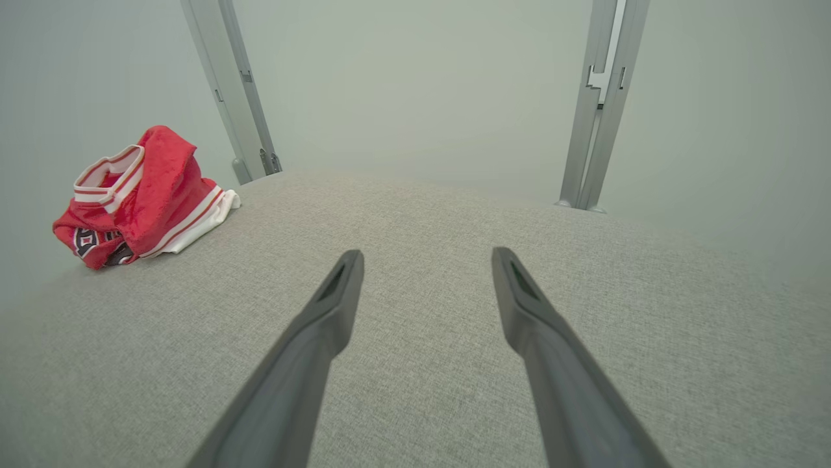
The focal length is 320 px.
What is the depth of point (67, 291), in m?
0.34
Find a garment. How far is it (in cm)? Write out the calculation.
Pixel: (145, 205)
Endpoints: (73, 250), (198, 165)
Span in the image = sqrt((198 - 73)^2 + (250 - 165)^2) = 151 px
Physical span ≈ 16.2 cm
Distance from the camera = focal length * physical span / span in the image = 320 * 16.2 / 151 = 34.3 cm
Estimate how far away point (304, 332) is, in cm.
7.4
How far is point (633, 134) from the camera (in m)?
0.57
